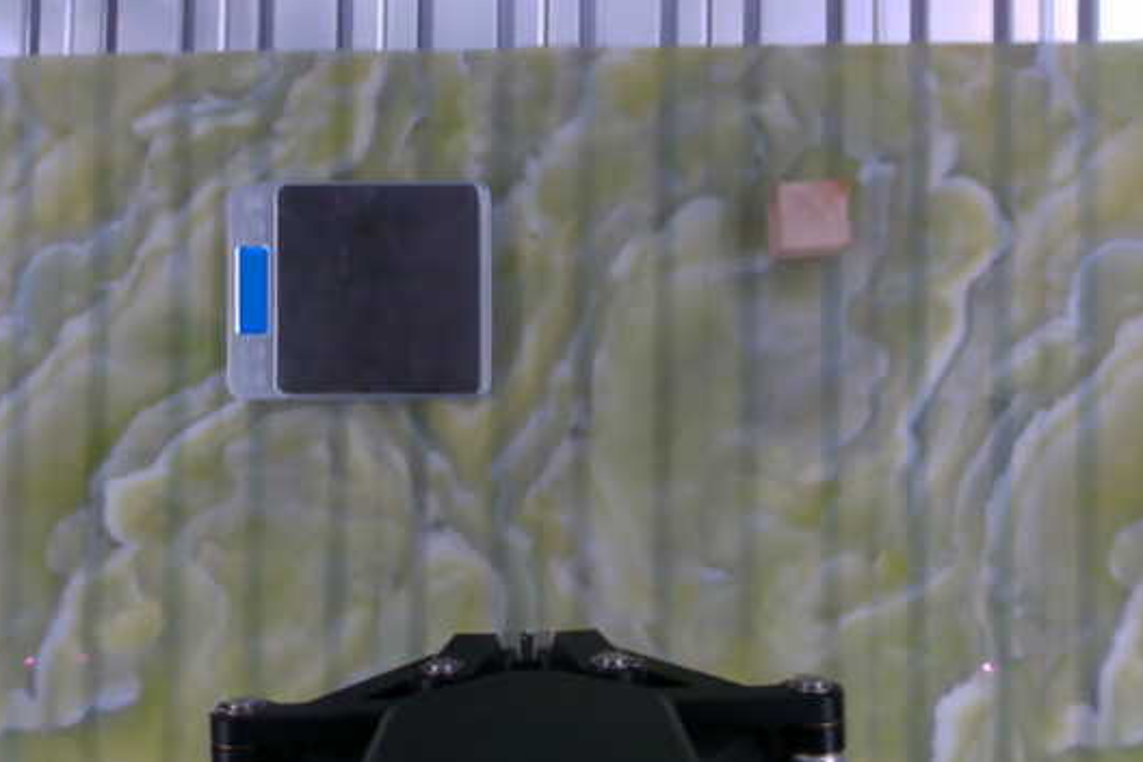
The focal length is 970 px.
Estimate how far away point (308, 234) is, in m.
0.472
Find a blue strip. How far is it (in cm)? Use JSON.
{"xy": [254, 256], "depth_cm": 47.6}
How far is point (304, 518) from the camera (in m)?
0.485
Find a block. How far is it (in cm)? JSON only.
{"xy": [808, 208], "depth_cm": 44.7}
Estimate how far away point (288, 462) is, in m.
0.486
